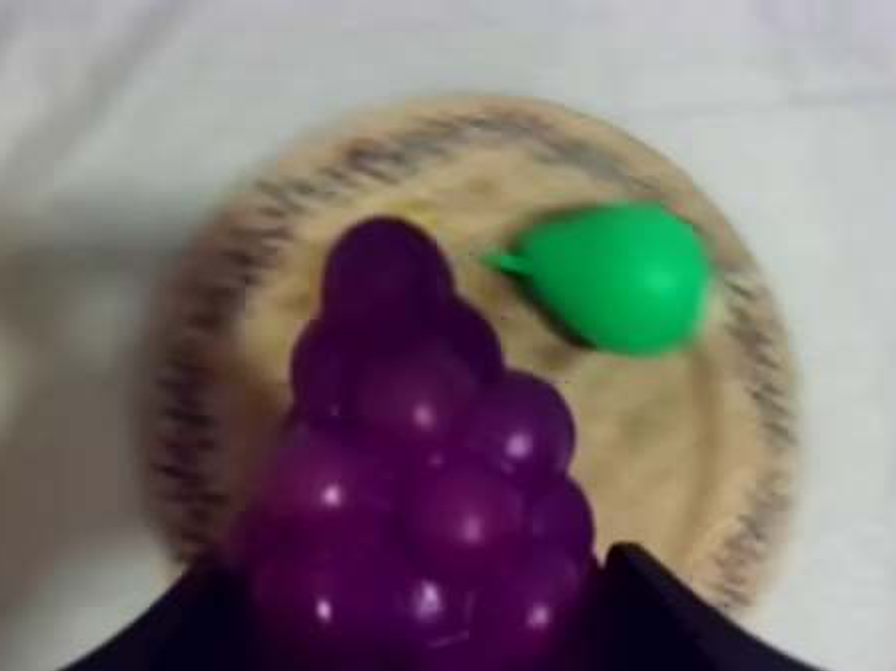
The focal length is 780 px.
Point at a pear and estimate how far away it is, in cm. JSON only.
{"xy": [615, 276], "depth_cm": 33.2}
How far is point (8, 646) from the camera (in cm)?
34.2
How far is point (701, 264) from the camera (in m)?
0.334
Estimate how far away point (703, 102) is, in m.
0.394
